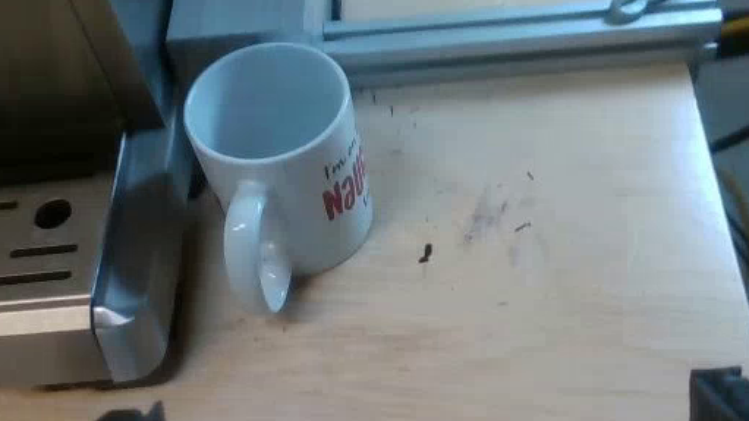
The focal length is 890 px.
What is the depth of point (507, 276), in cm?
47.9
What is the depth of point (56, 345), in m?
0.43
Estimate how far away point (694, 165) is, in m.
0.51
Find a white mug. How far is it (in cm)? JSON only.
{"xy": [283, 160], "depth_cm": 41.4}
